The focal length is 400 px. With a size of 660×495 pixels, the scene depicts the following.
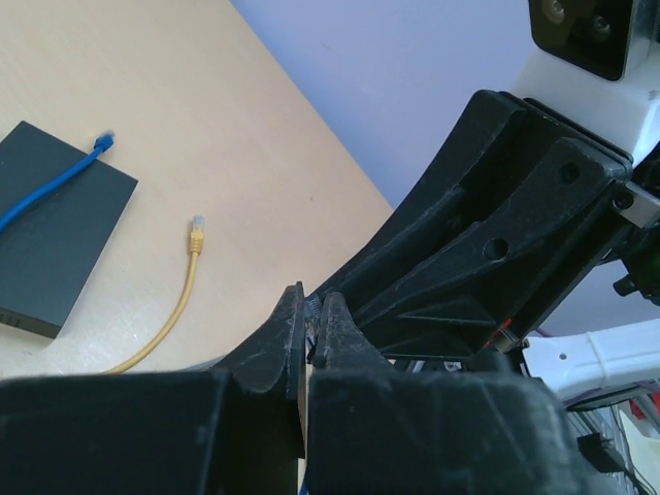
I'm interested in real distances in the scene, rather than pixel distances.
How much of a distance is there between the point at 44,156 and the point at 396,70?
1.764ft

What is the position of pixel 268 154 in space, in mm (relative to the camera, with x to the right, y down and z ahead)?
(-92, -142, 576)

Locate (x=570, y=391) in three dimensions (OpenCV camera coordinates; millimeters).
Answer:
(244, 142, 410)

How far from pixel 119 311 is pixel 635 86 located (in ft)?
1.17

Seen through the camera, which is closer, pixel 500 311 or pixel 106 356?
pixel 500 311

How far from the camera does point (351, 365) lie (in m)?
0.08

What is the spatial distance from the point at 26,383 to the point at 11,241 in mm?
318

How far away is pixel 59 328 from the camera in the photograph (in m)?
0.28

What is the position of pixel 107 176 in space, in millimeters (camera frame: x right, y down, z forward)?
(-201, -68, 357)

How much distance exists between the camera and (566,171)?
13.5 cm

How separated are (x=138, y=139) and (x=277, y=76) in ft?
1.15

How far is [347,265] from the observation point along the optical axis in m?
0.16

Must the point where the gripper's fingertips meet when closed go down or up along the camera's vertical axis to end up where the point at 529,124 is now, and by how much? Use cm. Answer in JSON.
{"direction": "up", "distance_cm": 6.5}

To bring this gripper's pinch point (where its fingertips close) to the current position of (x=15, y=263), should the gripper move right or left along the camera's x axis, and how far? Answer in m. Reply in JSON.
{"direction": "left", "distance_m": 0.213}

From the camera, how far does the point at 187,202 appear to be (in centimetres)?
43.6

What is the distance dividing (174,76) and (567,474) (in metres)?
0.60

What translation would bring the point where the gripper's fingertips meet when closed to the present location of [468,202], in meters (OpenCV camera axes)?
(0.061, -0.037, 0.014)

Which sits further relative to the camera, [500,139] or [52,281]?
[52,281]

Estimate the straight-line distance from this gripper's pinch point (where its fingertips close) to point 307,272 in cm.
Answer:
35.9

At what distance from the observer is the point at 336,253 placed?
0.57 metres

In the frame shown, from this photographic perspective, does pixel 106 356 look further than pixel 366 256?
Yes

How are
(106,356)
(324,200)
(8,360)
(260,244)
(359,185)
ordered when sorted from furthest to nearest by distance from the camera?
1. (359,185)
2. (324,200)
3. (260,244)
4. (106,356)
5. (8,360)

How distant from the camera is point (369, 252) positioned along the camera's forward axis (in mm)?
162

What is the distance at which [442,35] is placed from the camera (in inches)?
24.51

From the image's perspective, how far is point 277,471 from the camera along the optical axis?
7.1cm

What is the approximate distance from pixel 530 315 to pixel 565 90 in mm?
92

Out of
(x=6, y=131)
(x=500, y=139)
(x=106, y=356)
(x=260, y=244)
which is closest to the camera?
(x=500, y=139)
